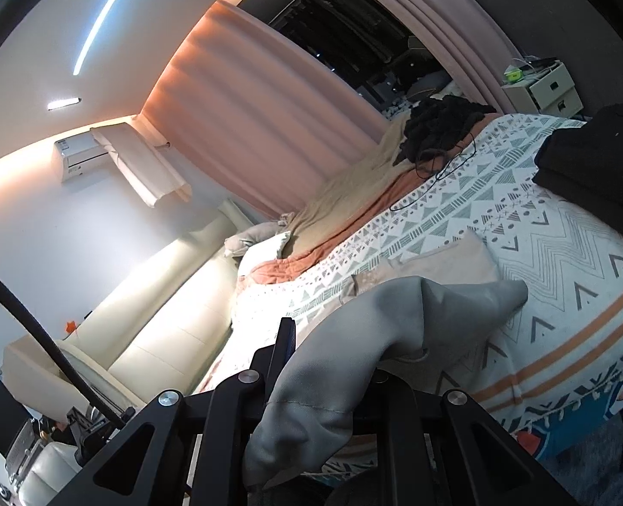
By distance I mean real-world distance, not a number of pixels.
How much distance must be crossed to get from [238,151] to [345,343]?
221.0 centimetres

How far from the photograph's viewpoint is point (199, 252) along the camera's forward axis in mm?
1759

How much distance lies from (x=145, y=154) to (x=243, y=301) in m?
1.33

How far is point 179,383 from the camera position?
111.1 centimetres

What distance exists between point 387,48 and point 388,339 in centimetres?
248.0

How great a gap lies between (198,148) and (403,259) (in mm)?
2087

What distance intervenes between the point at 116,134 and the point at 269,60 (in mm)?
1258

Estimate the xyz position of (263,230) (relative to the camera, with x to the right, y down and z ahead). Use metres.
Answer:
(-0.349, -0.162, 1.967)

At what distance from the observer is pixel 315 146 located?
1.90m

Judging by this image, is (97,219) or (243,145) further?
(243,145)

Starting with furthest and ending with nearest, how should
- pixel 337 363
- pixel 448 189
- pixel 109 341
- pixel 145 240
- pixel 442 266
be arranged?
pixel 145 240
pixel 109 341
pixel 448 189
pixel 442 266
pixel 337 363

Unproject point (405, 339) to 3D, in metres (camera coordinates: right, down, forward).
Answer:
(0.031, 0.029, 0.084)

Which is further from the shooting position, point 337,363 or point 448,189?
point 448,189

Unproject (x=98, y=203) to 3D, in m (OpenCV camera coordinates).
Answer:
(-1.397, -0.332, 1.378)

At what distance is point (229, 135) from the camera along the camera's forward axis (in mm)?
1983

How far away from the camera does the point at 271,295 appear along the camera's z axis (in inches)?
51.65

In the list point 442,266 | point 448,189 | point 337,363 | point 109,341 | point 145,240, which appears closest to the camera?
point 337,363

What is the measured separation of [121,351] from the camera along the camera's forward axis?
3.316ft

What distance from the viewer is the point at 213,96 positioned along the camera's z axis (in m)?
1.82

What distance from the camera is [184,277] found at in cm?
155.0

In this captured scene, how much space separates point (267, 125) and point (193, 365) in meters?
1.69

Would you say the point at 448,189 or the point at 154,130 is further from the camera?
the point at 154,130

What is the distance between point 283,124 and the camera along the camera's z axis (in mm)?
1864
